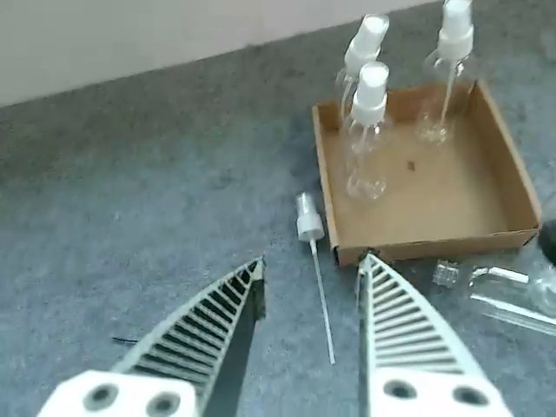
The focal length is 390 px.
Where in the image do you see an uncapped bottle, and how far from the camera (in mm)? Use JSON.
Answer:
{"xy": [500, 287], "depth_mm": 300}

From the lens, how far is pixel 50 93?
0.52 metres

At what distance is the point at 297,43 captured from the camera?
470 millimetres

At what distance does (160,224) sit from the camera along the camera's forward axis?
0.39 meters

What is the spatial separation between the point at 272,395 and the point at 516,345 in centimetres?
18.1

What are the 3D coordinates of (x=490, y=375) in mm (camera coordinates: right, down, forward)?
(149, 118, 276)

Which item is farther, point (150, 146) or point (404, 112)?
point (150, 146)

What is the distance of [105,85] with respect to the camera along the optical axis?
1.646 ft

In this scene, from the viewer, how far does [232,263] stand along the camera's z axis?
1.161 ft

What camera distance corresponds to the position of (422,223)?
1.094ft

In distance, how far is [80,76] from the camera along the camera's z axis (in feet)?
1.66

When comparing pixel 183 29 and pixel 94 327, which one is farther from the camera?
pixel 183 29

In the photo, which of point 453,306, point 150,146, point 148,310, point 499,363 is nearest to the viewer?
point 499,363

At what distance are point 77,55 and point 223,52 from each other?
0.18 meters

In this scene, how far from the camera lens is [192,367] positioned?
88 millimetres

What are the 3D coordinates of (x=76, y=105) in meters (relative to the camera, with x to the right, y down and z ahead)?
(-0.253, -0.128, 0.496)

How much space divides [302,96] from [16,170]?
1.132ft

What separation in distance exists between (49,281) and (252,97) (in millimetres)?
282
